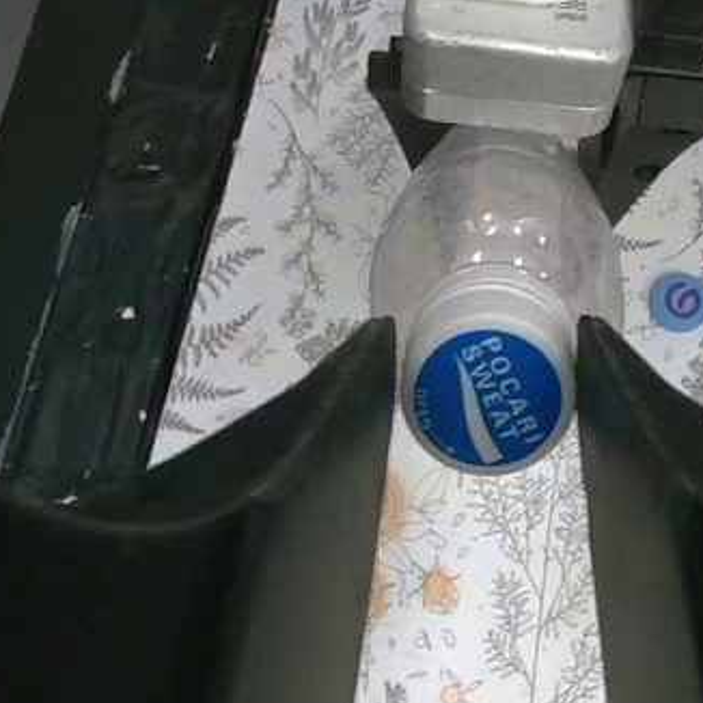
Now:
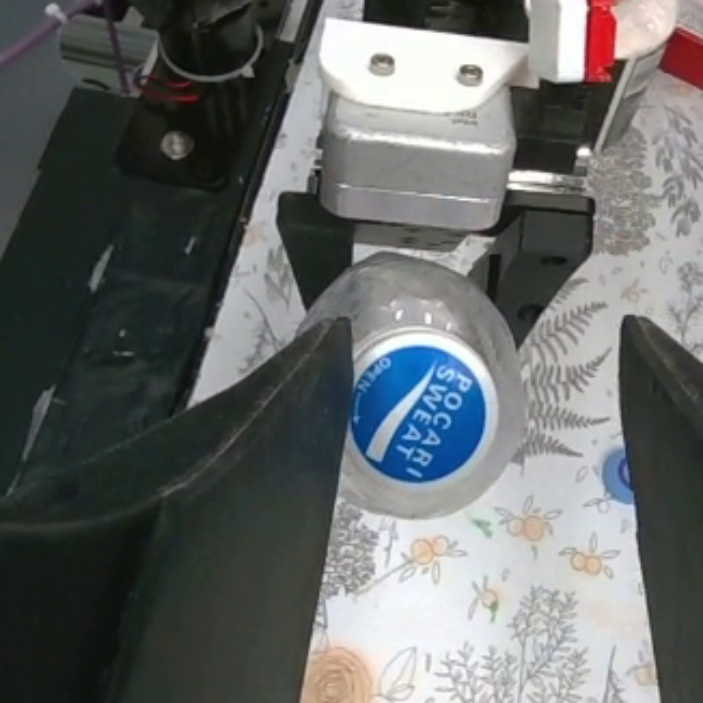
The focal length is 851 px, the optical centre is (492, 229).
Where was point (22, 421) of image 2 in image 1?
[53, 236]
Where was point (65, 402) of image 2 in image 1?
[94, 217]
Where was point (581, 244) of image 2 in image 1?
moved
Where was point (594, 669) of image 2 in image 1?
hidden
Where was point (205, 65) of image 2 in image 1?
out of view
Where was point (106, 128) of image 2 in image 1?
out of view
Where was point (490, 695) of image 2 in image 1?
[521, 513]
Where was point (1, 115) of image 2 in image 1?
out of view
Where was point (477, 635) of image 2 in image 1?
hidden
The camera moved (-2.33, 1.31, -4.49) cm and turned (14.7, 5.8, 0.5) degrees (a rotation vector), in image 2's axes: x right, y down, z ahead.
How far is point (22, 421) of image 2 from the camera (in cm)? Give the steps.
Same point in image 1: (53, 236)
Lens distortion: small
Corrected for the turn = (53, 236) rotated by (-14.7, -5.8, -0.5) degrees = (-81, 472)
Shift in x = -81 − 22 = -103 px
Pixels from centre = -81 − 492 = -573 px
Depth = (focal length × move right − pixels from centre × move ahead) / shift = (851 × (-2.33) − (-573) × (-4.49)) / (-103) = (-1982.83 − 2572.77) / (-103) = -4555.6 / (-103) = 44.2 cm
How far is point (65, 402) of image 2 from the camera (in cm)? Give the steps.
Same point in image 1: (94, 217)
Lens distortion: small
Corrected for the turn = (94, 217) rotated by (-14.7, -5.8, -0.5) degrees = (-31, 450)
Shift in x = -31 − 65 = -96 px
Pixels from centre = -31 − 492 = -523 px
Depth = (focal length × move right − pixels from centre × move ahead) / shift = (851 × (-2.33) − (-523) × (-4.49)) / (-96) = (-1982.83 − 2348.27) / (-96) = -4331.1 / (-96) = 45.1 cm
